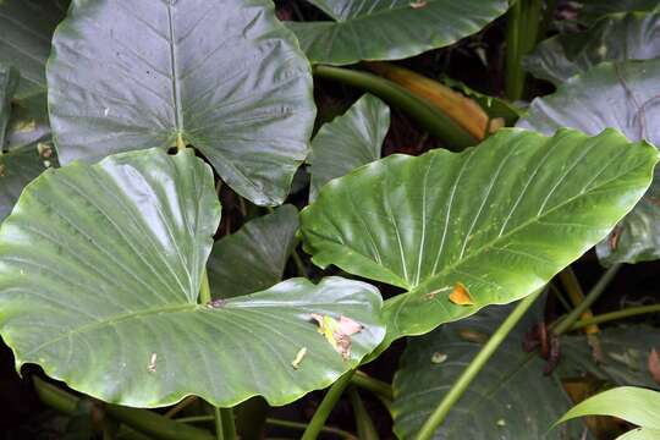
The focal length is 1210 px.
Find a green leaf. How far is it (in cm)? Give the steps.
Location: (474, 219)
Edges: (313, 258), (650, 175)
Size in the image = √((650 - 313)² + (258 - 175)²) = 347 px
Actual size ≈ 38.6 cm
Distance from the camera = focal length · actual size / size in the image = 1210 · 38.6 / 347 = 134.6 cm
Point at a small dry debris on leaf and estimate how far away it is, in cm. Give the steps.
Location: (337, 331)
Edges: (312, 313), (350, 344)
Size in the image = √((350 - 312)² + (344 - 313)²) = 49 px
Actual size ≈ 5.0 cm
Distance from the camera = focal length · actual size / size in the image = 1210 · 5.0 / 49 = 123.5 cm
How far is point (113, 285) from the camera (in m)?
1.200
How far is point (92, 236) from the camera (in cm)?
124.2
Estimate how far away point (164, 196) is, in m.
1.337
